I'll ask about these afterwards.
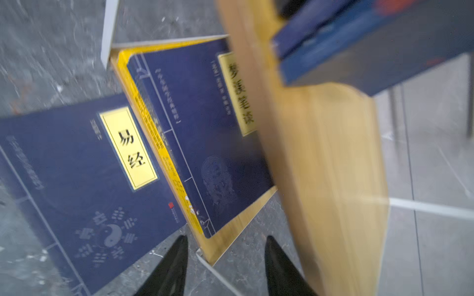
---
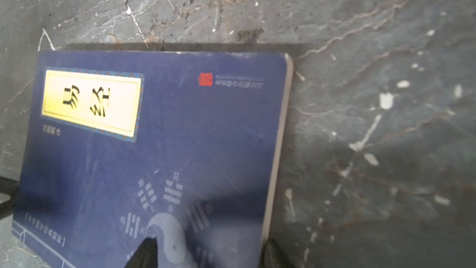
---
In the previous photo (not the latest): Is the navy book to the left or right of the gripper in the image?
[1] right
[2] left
[2] left
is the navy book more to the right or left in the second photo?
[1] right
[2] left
[2] left
